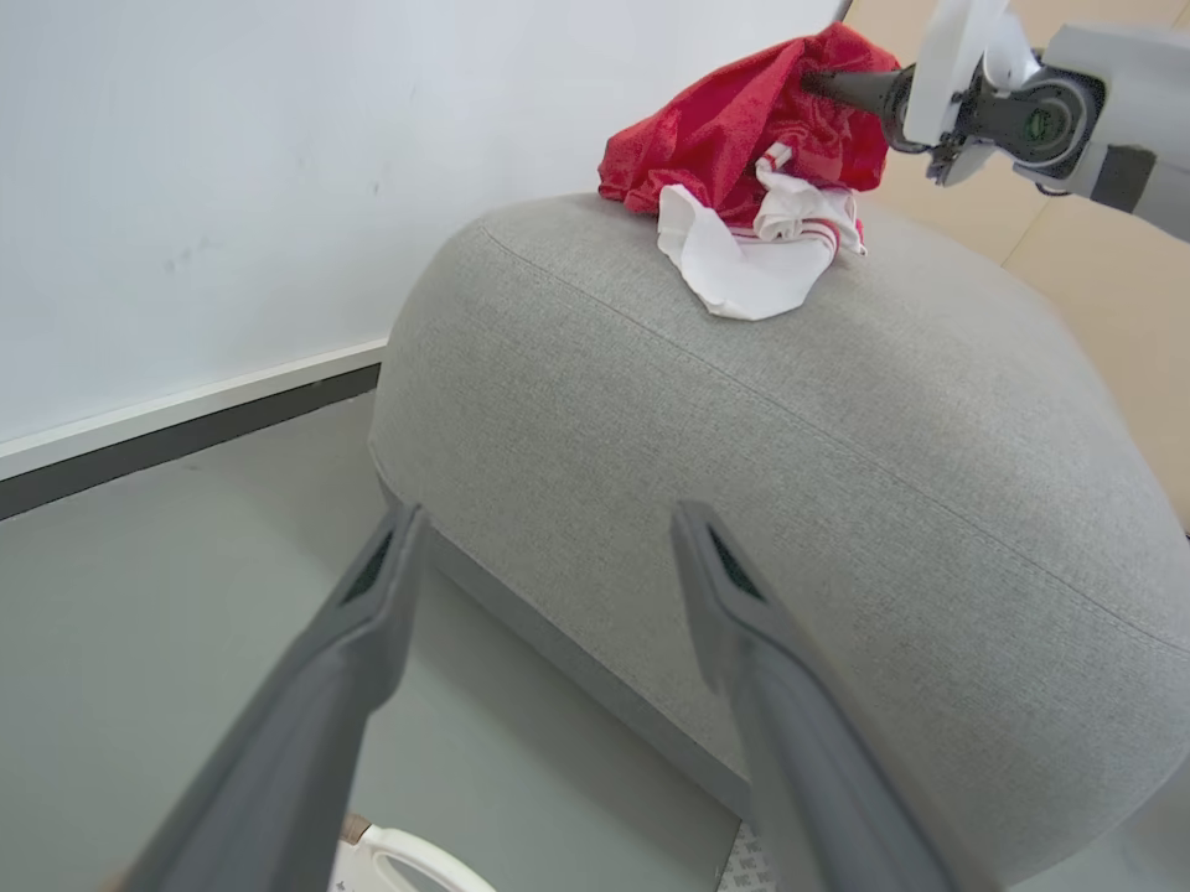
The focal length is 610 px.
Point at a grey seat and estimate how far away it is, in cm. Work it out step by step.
Pixel: (857, 471)
Endpoints: (474, 221), (1165, 778)
Apparent size = √((1165 - 474)² + (778 - 221)²) = 888 px
Physical size ≈ 50.7 cm
Distance = focal length × physical size / apparent size = 610 × 50.7 / 888 = 34.8 cm
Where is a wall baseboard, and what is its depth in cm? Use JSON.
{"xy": [52, 460], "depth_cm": 48.7}
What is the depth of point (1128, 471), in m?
0.36
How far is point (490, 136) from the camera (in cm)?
70.0
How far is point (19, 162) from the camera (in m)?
0.37
